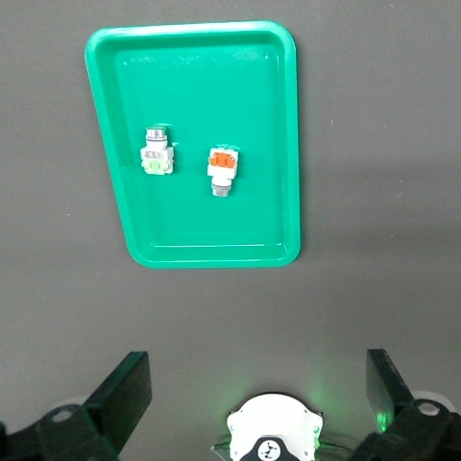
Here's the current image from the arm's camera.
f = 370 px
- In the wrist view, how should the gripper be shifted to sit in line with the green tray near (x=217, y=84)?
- left by 0.079 m; up by 0.234 m
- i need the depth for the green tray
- 0.498 m
